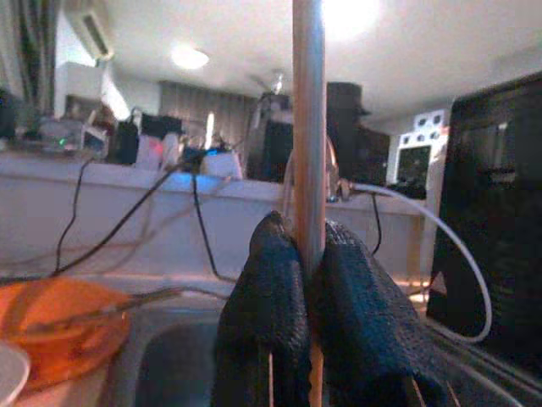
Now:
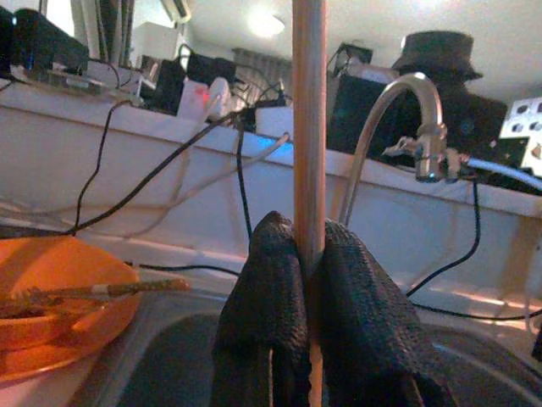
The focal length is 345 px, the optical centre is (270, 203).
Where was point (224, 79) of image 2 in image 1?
[174, 133]
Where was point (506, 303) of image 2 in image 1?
[410, 283]
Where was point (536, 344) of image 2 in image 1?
[427, 309]
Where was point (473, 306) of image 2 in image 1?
hidden
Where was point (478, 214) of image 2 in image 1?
[378, 218]
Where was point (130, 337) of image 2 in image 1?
[128, 347]
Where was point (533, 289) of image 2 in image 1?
[424, 270]
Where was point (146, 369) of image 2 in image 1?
[147, 368]
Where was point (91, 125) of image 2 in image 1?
[63, 181]
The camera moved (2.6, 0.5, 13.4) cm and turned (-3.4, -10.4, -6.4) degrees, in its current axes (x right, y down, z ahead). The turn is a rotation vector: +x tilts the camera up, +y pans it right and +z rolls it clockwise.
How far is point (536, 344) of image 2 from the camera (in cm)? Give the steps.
Same point in image 1: (427, 309)
Lens distortion: small
With the camera's turn undone = (427, 309) rotated by (3.4, 10.4, 6.4) degrees = (493, 319)
Parallax in x = 493 − 536 = -43 px
Pixels from centre = 493 − 270 = 223 px
Depth = (focal length × move right − pixels from centre × move ahead) ÷ parallax = (345 × 2.6 − 223 × 13.4) ÷ (-43) = (897 − 2988.2) ÷ (-43) = -2091.2 ÷ (-43) = 48.6 cm
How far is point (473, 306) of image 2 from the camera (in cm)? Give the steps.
Same point in image 1: hidden, so can't triangulate
Depth ≈ 59.0 cm
